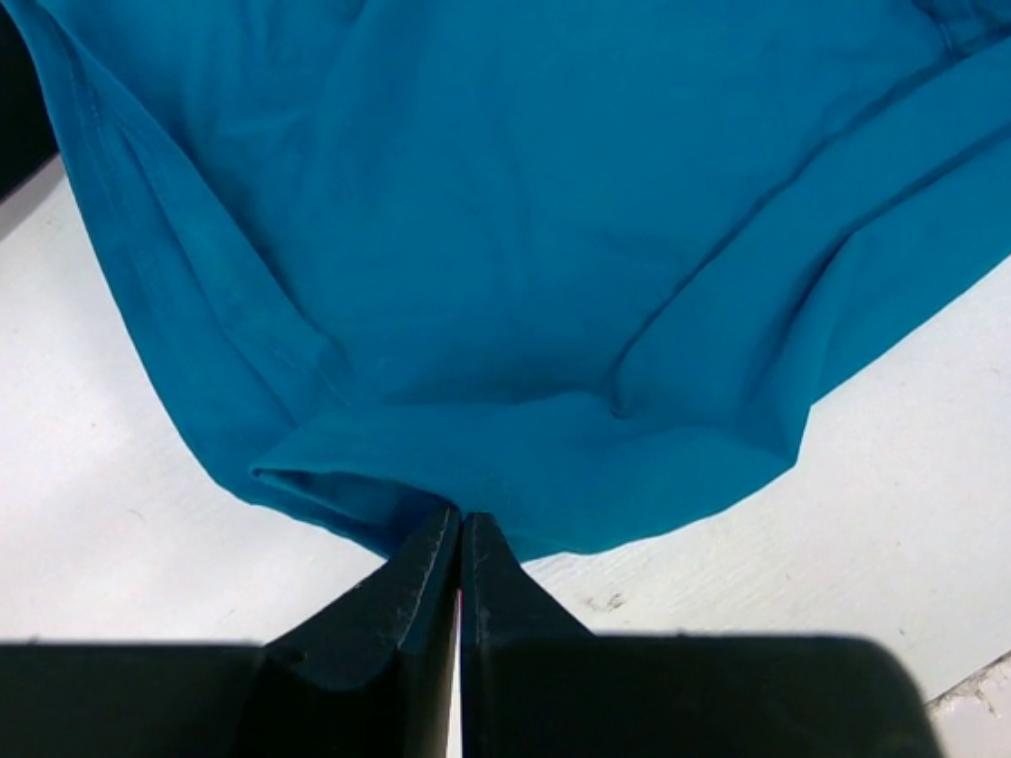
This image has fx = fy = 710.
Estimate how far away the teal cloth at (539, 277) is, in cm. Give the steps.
Actual size ~ 36.0 cm
Edges: (107, 277), (979, 277)
Size in the image = 979 - 107 = 872 px
Distance from the camera = focal length * actual size / size in the image = 710 * 36.0 / 872 = 29.3 cm
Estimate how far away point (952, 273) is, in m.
0.294
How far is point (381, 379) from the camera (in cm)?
30.3
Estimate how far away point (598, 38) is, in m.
0.287
